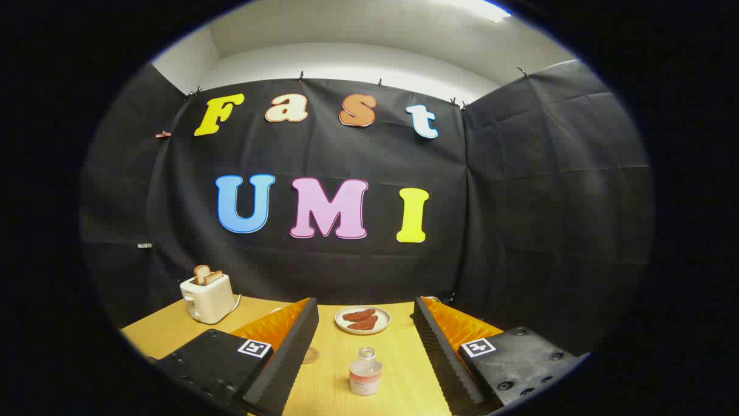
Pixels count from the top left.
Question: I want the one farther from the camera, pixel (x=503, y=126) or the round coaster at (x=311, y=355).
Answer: pixel (x=503, y=126)

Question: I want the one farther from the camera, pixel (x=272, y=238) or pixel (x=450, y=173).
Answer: pixel (x=450, y=173)

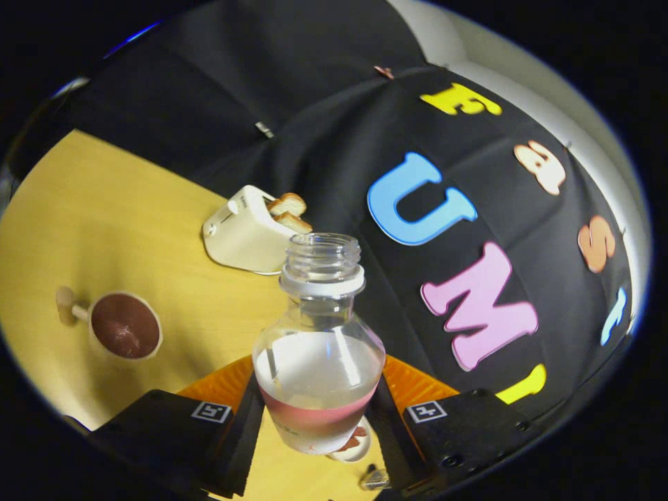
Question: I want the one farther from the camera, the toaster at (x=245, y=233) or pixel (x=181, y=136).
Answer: pixel (x=181, y=136)

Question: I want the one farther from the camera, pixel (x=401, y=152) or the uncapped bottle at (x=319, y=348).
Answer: pixel (x=401, y=152)

